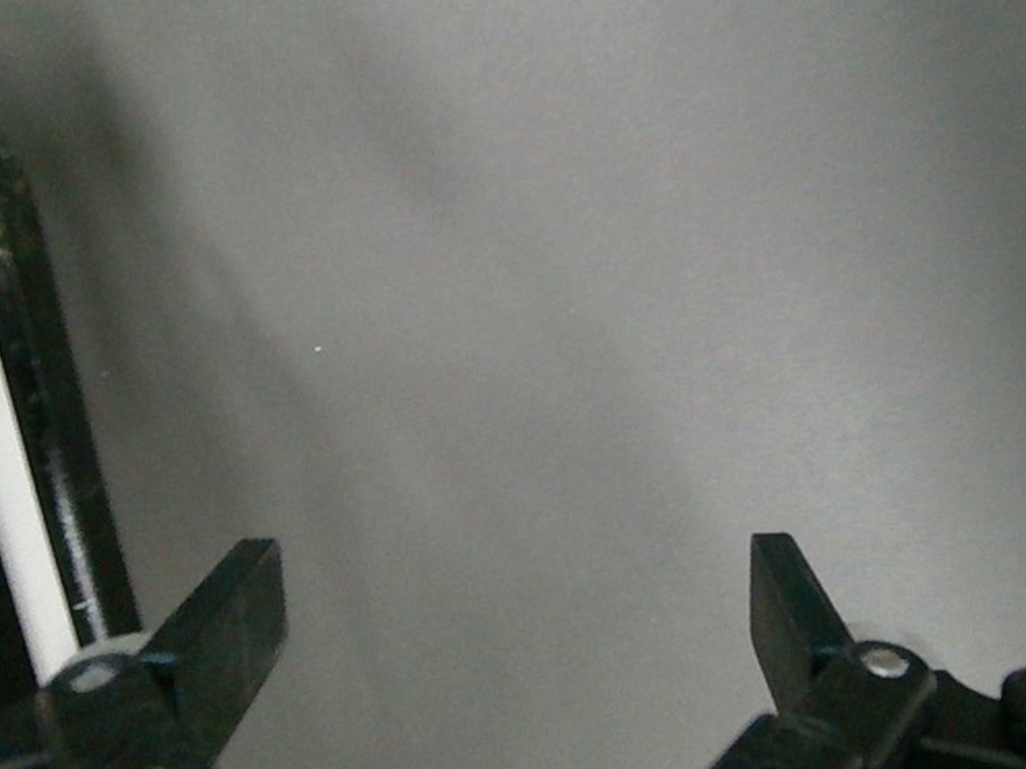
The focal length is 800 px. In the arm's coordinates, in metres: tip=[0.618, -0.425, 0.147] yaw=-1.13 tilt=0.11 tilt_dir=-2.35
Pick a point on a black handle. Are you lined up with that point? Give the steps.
Black handle: pixel (34, 381)
Going straight down, the gripper lands at: (529, 369)
Gap right in the picture ≈ -0.095 m
Gap up in the picture ≈ 0.046 m
Picture right, in the arm's axes = (cos(yaw), sin(yaw)) = (cos(-1.13), sin(-1.13)) = (0.427, -0.904)
Picture up, in the arm's axes = (-sin(yaw), cos(yaw)) = (0.904, 0.427)
Move = gap right × picture right + gap up × picture up = -0.095 × (0.427, -0.904) + 0.046 × (0.904, 0.427) = (0.001, 0.106) m
New position = tip + move = (0.618, -0.425) + (0.001, 0.106) = (0.619, -0.319) m
Distance to move = √(0.001² + 0.106²) = 0.106 m
Lined up (within 0.02 m)? 0.106 ≥ 0.02, so no
